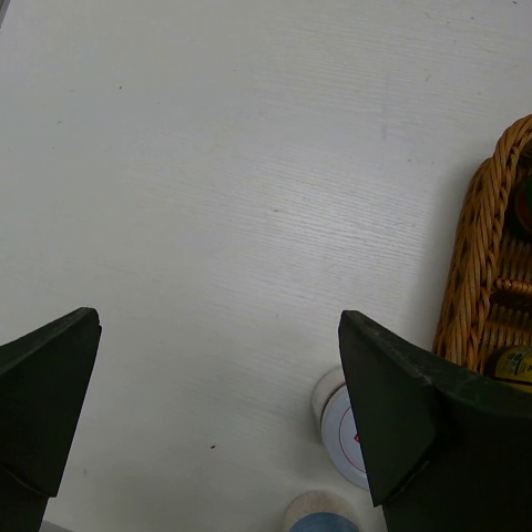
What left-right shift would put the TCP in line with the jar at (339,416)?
Around 6.6 cm right.
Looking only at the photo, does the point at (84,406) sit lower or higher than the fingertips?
The point at (84,406) is lower in the photo.
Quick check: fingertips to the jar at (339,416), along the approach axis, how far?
1.0 cm along the approach axis.
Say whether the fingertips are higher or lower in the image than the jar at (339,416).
The fingertips are higher in the image.
